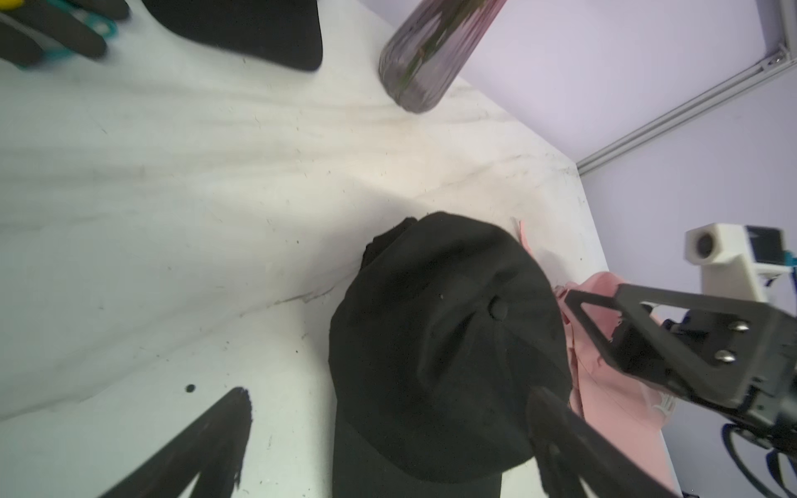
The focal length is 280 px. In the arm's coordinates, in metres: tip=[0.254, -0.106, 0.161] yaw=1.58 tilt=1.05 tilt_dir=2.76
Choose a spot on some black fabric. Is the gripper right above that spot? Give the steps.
Black fabric: at (272, 30)
Spot straight below the gripper: (280, 398)
Gap right in the picture ≈ -0.071 m
Gap up in the picture ≈ 0.329 m
Picture right, in the arm's axes = (cos(yaw), sin(yaw)) = (cos(1.58), sin(1.58)) = (-0.009, 1.000)
Picture up, in the arm's axes = (-sin(yaw), cos(yaw)) = (-1.000, -0.009)
Move = gap right × picture right + gap up × picture up = -0.071 × (-0.009, 1.000) + 0.329 × (-1.000, -0.009) = (-0.328, -0.074) m
Target = tip + move = (0.254, -0.106) + (-0.328, -0.074) = (-0.074, -0.180) m
Length of the move = √((-0.328)² + (-0.074)²) = 0.336 m
Lined up (within 0.02 m)? 0.336 ≥ 0.02, so no
